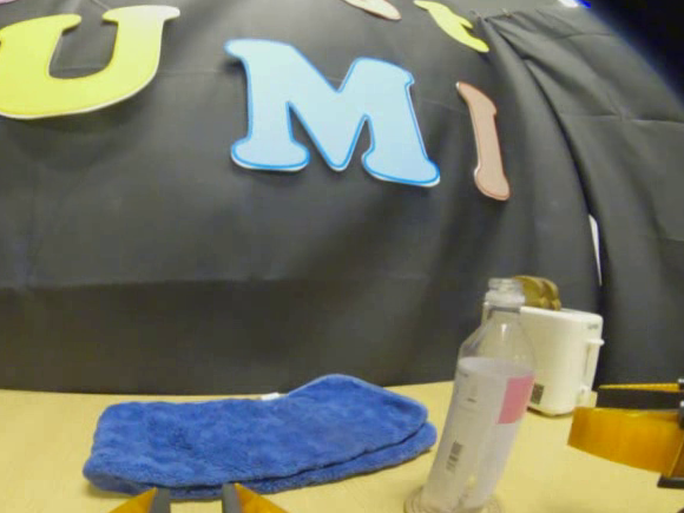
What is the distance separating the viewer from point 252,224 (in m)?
0.56

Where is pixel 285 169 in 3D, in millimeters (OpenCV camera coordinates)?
(-80, -159, 590)

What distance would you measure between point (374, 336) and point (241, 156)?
1.293 feet

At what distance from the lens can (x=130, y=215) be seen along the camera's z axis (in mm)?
476

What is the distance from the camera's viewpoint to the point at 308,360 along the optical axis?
0.58 meters

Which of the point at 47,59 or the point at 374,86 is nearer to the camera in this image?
the point at 47,59

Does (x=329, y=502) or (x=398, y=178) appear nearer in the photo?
(x=329, y=502)

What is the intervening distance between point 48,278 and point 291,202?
1.279 feet

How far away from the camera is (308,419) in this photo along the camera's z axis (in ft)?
1.22

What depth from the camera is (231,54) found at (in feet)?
1.94

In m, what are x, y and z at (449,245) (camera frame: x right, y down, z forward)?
(0.209, -0.030, 0.709)

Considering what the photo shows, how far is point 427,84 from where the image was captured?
2.443 ft

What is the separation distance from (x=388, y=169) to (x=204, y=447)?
568 millimetres

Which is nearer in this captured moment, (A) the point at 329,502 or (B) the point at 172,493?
(B) the point at 172,493

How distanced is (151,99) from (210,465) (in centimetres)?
59.1

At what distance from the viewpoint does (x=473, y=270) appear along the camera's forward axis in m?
0.73

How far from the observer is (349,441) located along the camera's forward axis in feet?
1.09
